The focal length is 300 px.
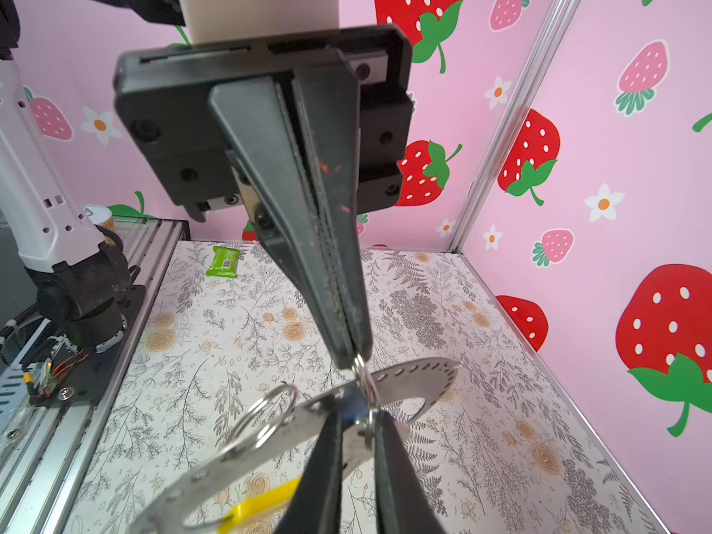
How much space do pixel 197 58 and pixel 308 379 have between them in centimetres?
44.2

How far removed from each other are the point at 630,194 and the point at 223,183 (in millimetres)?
634

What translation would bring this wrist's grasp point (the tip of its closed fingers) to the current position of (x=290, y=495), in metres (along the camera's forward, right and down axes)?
(0.081, -0.038, 0.076)

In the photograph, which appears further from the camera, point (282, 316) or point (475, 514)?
point (282, 316)

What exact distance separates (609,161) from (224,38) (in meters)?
0.656

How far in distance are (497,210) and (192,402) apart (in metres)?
0.753

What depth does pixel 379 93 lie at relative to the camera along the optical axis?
0.395ft

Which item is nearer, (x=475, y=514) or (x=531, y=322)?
(x=475, y=514)

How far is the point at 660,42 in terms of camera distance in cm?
45.3

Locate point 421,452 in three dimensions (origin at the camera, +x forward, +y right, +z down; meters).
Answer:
(0.423, 0.092, 0.243)

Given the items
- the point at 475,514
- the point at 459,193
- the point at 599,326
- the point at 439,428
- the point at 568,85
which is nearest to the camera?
the point at 475,514

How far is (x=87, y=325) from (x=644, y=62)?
0.911 metres

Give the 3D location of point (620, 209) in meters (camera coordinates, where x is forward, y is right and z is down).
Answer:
(0.503, 0.451, -0.092)

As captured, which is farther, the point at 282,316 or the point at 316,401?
the point at 282,316

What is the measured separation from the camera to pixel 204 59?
9.2 cm

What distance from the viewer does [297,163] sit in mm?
83

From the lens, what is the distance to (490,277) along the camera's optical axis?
0.783 meters

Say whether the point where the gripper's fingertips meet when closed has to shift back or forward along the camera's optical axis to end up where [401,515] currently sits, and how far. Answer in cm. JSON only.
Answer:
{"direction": "back", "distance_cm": 3.7}

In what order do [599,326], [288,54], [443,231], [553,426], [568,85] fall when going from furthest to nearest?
[443,231]
[568,85]
[599,326]
[553,426]
[288,54]

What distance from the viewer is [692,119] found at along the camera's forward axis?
0.420 meters

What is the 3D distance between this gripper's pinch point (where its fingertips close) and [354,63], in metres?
0.120

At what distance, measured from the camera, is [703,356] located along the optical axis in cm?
40.5

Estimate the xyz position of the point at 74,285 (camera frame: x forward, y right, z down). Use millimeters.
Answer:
(352, -328, 20)

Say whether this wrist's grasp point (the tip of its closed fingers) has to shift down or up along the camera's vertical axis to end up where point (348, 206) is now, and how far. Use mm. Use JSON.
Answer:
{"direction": "up", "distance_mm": 64}

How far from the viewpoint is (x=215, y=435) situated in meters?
0.388

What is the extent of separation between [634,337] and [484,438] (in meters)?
0.288

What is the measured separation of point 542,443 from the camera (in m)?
0.470
